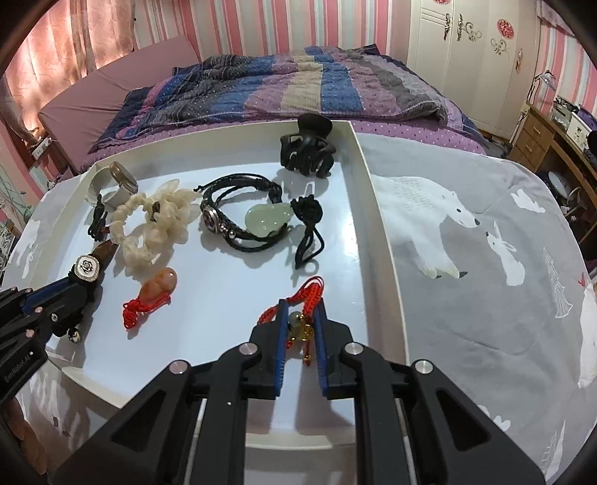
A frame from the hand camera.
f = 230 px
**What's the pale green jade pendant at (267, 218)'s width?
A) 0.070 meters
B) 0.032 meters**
B

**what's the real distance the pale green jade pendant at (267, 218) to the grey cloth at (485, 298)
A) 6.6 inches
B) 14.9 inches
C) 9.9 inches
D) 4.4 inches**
A

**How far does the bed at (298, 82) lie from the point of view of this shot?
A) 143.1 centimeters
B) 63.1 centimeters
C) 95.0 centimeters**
C

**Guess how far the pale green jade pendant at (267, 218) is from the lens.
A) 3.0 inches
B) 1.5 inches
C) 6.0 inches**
C

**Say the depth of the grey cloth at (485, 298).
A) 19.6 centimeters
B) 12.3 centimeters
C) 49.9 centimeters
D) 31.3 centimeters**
B

